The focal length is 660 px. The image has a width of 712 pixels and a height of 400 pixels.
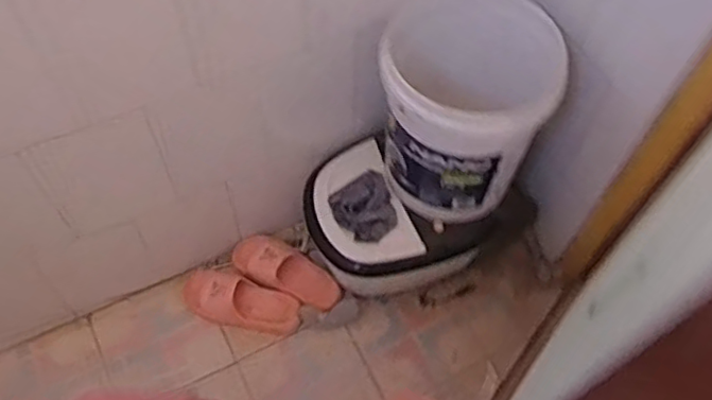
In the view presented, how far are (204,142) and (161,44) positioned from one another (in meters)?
0.32

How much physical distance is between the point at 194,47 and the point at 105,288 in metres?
0.76

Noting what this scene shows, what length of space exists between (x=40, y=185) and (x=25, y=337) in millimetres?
525

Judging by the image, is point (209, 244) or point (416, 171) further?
point (209, 244)

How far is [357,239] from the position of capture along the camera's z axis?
4.711 feet

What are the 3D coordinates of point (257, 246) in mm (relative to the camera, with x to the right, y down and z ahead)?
(-249, 118, 1680)

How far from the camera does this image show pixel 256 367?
159.0 cm

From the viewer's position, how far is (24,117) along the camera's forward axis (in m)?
1.05

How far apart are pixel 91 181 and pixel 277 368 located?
63.0 centimetres

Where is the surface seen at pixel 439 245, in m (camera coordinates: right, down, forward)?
(0.182, 0.099, 1.425)

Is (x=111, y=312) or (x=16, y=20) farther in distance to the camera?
(x=111, y=312)

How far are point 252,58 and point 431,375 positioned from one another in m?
0.92

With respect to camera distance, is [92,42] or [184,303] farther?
[184,303]

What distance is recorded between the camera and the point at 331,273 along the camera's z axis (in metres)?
1.69

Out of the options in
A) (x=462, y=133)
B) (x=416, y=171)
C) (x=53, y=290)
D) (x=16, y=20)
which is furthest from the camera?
(x=53, y=290)

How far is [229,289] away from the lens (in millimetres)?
1610

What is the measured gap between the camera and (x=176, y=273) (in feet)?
5.53

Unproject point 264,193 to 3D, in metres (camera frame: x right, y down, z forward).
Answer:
(-0.220, -0.015, 1.600)

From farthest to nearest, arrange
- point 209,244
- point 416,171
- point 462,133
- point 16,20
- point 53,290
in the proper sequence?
point 209,244, point 53,290, point 416,171, point 462,133, point 16,20

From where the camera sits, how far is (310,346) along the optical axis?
1608 mm

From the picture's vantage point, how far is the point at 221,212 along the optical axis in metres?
1.58

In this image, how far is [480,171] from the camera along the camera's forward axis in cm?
122.2

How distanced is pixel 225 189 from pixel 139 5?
59.6 cm
